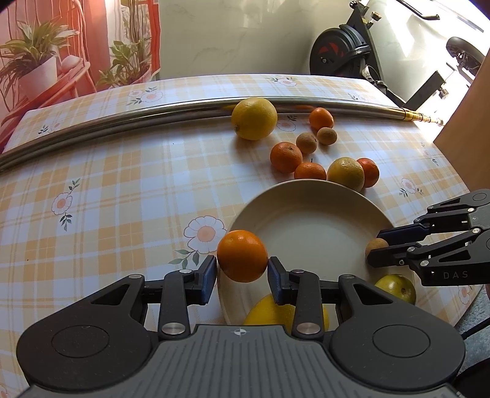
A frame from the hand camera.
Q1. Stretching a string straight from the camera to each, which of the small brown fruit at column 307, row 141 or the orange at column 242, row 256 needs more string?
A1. The small brown fruit

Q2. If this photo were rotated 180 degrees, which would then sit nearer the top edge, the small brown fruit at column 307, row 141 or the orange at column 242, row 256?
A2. The orange

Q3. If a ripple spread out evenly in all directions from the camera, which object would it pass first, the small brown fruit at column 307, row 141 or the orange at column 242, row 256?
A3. The orange

